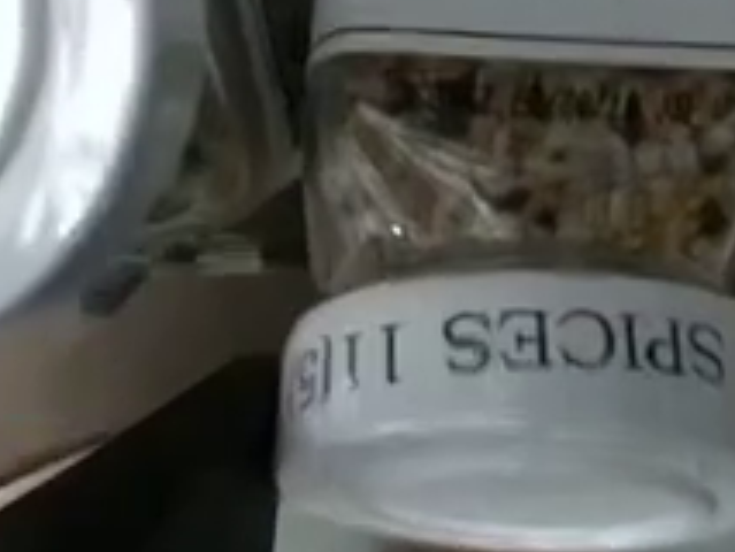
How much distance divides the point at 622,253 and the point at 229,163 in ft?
0.103

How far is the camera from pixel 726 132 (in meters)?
0.089

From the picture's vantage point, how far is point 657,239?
89 mm

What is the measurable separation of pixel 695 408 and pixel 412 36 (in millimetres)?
37

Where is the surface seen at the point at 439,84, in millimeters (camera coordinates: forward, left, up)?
(89, -6, 15)

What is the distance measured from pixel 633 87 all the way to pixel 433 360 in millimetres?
28

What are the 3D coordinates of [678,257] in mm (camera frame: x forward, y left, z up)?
(89, -25, 2)

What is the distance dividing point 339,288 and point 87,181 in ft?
0.106

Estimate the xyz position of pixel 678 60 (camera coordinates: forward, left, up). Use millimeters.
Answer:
(89, -25, 18)

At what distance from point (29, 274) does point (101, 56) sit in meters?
0.014

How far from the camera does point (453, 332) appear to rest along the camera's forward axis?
0.082 metres

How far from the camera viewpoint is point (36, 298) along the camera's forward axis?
6.7 centimetres

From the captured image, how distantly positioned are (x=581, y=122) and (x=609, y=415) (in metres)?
0.024

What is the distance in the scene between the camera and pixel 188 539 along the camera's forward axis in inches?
3.05

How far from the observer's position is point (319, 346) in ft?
0.291

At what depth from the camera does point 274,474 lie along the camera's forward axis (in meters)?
0.099

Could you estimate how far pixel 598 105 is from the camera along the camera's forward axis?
8.8cm

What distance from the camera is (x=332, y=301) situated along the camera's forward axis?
0.090 m
